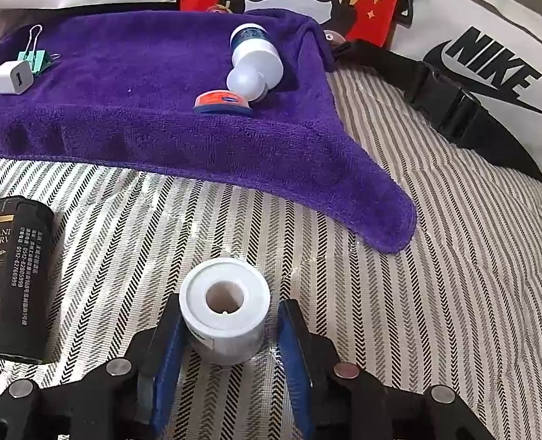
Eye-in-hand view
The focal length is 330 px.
Determine whether point column 138, row 56 or point column 413, row 402 is closer to the camera. Answer: point column 413, row 402
Which is at a greater distance from the camera, point column 218, row 260 or point column 179, row 160? Answer: point column 179, row 160
Camera-wise, point column 202, row 227 or point column 269, row 87, which is closer? Answer: point column 202, row 227
